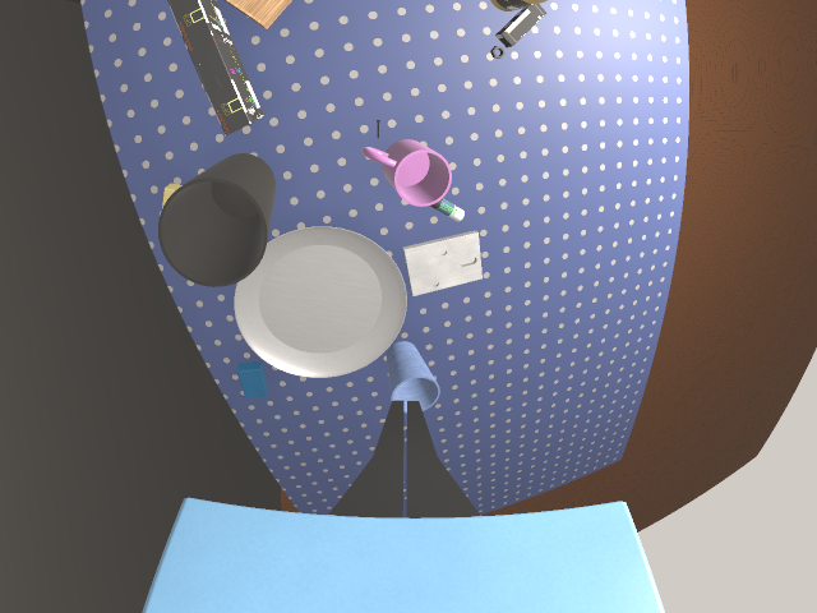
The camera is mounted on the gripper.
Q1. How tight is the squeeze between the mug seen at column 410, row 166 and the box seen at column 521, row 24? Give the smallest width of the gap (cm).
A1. ~17.9 cm.

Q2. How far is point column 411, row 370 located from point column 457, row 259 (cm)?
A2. ~17.5 cm.

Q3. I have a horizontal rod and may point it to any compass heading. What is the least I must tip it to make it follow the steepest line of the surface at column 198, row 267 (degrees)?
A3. ~88 degrees.

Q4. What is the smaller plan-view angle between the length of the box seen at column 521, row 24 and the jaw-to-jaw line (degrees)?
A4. ~49 degrees.

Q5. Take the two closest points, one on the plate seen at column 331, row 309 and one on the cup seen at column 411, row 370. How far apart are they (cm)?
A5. ~1.5 cm.

